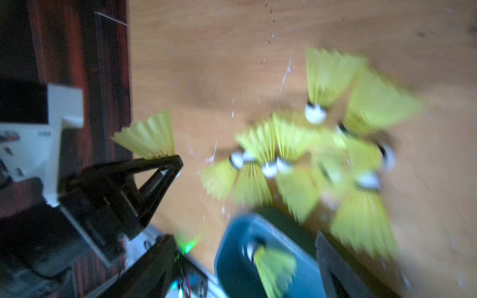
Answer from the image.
Relative to my fingertips, how far to the side is the neon yellow-green shuttlecock at (275, 264) (centimeters)? A rough figure will do. Write numbers in words.
Answer:
right by six centimetres
Up or down, going by the wrist camera, to point the end effector at the neon yellow-green shuttlecock at (275, 264)?
Answer:
down
Determine the axial distance between the fingertips and the neon yellow-green shuttlecock at (275, 264). [centimeters] A rough figure will do. Write numbers in words.
Answer:
ten centimetres
